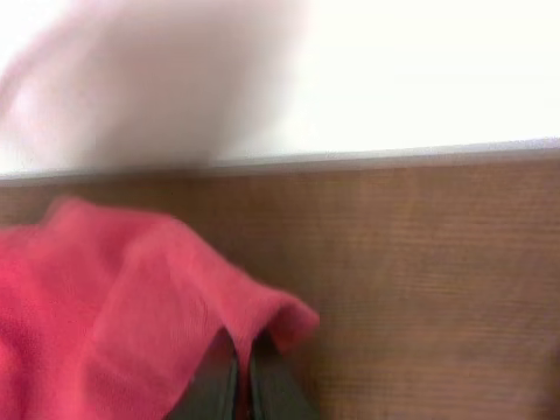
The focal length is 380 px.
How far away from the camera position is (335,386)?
0.434ft

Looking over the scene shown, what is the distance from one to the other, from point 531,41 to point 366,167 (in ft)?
0.227

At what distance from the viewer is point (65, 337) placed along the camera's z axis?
0.152m

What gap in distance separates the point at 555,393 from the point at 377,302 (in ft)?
0.184

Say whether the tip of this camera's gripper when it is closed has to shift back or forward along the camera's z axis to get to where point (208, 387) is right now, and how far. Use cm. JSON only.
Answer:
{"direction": "back", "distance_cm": 3.2}

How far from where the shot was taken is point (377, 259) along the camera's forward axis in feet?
0.483

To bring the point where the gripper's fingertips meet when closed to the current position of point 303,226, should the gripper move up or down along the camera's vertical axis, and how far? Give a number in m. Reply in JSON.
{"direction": "up", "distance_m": 0.028}

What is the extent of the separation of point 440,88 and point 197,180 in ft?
0.352

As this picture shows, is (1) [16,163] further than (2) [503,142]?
Yes

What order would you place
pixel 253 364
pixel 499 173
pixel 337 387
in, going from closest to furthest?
pixel 253 364
pixel 337 387
pixel 499 173

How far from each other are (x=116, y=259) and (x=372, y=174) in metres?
0.115

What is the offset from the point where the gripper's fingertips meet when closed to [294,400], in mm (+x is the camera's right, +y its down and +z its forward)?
(12, -4, -34)

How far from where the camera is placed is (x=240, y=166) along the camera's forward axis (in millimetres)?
174

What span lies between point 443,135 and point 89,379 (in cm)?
17.1

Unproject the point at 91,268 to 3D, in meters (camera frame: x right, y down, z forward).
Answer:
(-0.082, 0.026, 0.158)

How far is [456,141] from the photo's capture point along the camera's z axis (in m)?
0.160

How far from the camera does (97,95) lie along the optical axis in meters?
0.169

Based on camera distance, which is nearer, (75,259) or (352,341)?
(352,341)

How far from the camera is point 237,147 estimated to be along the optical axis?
0.173 meters

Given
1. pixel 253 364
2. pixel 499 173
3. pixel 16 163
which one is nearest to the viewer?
pixel 253 364

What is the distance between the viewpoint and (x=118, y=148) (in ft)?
0.590

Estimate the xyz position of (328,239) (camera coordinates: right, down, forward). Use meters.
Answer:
(0.019, 0.012, 0.153)

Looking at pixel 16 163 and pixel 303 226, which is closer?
pixel 303 226

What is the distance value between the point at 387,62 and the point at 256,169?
0.068 m

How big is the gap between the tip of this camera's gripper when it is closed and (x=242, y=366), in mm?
19

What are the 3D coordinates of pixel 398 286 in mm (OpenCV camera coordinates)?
(42, 28, 142)

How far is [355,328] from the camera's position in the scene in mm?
139
